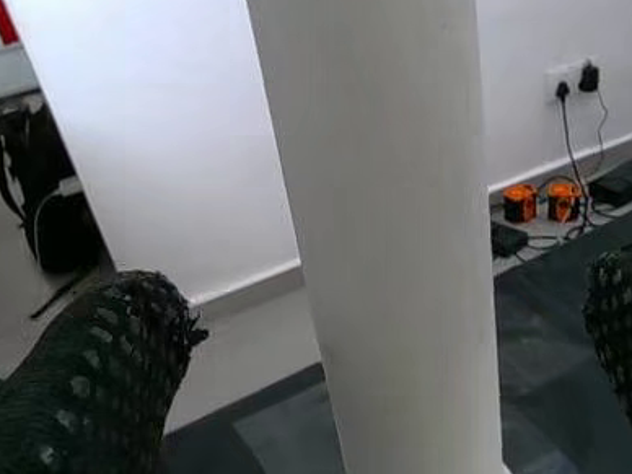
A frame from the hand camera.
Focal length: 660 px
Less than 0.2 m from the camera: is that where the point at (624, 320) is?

Yes.

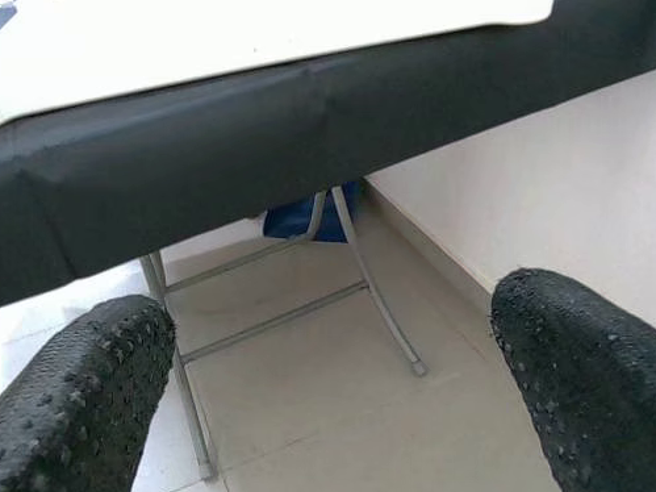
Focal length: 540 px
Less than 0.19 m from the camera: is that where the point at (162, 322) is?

Yes.

